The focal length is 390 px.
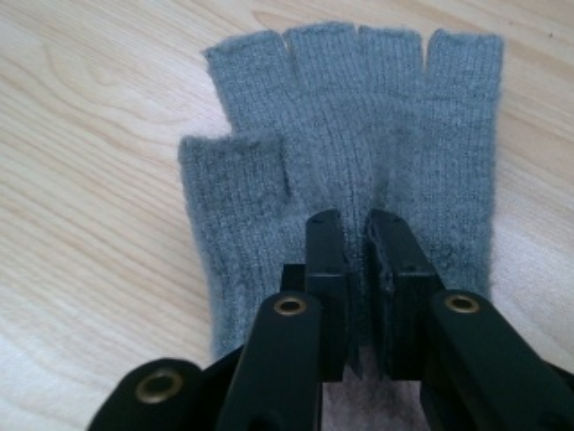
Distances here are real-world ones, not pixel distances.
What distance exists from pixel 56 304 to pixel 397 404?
0.120 metres

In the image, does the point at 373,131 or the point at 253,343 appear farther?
the point at 373,131

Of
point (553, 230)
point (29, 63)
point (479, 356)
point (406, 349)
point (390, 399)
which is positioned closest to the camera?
point (479, 356)

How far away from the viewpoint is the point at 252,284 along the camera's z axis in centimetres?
11.2

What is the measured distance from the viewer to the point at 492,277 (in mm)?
127

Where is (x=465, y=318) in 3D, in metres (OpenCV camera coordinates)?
(0.030, 0.017, 0.063)

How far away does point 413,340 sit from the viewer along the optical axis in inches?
2.93

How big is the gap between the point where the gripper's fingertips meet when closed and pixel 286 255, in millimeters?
19

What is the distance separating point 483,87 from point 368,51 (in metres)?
0.043

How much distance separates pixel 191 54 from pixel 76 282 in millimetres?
105

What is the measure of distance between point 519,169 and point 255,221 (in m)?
0.105

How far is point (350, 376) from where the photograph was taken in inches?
4.29

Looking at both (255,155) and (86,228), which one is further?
(86,228)

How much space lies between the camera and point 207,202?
0.119 meters

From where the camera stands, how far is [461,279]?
0.116 metres

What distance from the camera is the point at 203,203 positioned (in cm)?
11.9

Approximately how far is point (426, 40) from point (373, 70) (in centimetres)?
5.2

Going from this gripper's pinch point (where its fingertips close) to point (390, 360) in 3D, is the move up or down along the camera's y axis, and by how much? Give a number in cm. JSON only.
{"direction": "down", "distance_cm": 2.2}

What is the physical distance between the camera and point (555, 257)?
133mm

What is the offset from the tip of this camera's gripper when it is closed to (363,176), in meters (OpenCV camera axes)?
(0.004, -0.018, 0.002)

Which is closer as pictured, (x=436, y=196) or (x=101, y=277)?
(x=436, y=196)

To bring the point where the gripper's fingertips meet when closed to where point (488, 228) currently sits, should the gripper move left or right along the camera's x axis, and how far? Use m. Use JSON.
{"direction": "right", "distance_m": 0.048}

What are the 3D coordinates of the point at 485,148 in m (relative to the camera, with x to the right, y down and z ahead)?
(0.068, -0.023, 0.127)

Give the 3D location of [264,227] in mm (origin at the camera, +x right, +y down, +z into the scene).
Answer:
(-6, 3, 117)

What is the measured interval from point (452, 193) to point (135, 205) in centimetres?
11.6

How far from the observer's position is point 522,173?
0.471 ft

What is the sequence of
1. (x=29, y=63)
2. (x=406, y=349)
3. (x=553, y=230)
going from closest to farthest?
(x=406, y=349)
(x=553, y=230)
(x=29, y=63)
